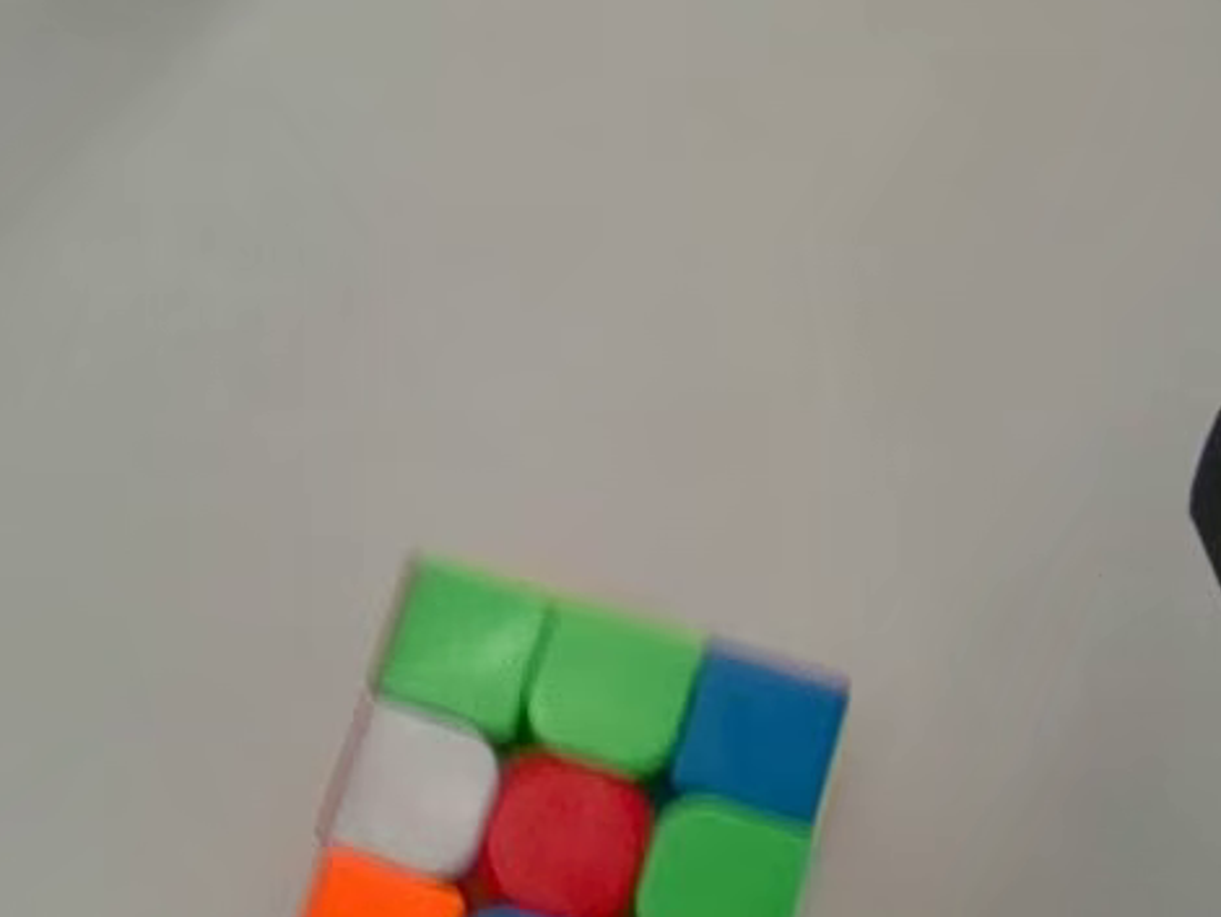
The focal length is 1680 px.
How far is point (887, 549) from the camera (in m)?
0.262
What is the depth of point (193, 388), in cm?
27.8
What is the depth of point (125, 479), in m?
0.275
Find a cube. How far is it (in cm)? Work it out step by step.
Position in the image: (580, 791)
Opposite edges: (337, 778), (796, 913)
Size in pixels = sqrt((796 - 337)^2 + (913 - 778)^2) = 478 px
Actual size ≈ 5.6 cm
Depth = focal length * actual size / size in pixels = 1680 * 5.6 / 478 = 19.7 cm
